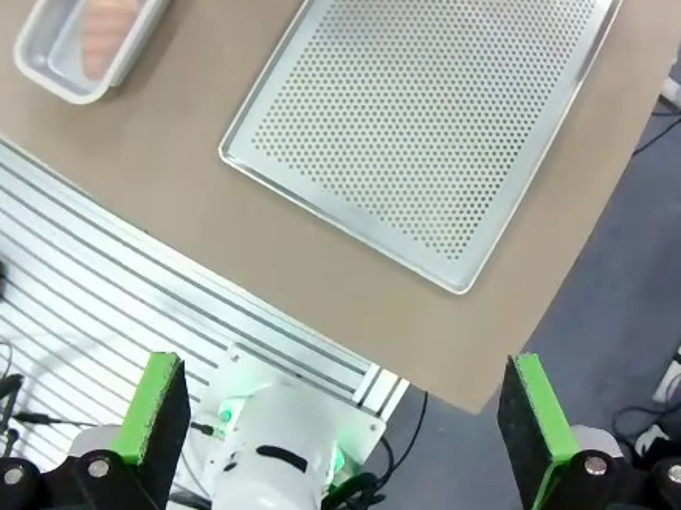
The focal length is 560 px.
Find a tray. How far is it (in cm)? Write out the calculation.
Position in the image: (422, 75)
Endpoints: (303, 2), (551, 145)
Apparent size = √((551 - 303)² + (145 - 2)²) = 286 px
True size ≈ 31.2 cm
Distance from the camera = focal length · true size / apparent size = 560 · 31.2 / 286 = 61.1 cm
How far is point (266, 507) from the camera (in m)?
0.467
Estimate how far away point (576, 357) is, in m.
1.485
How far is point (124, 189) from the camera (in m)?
0.591
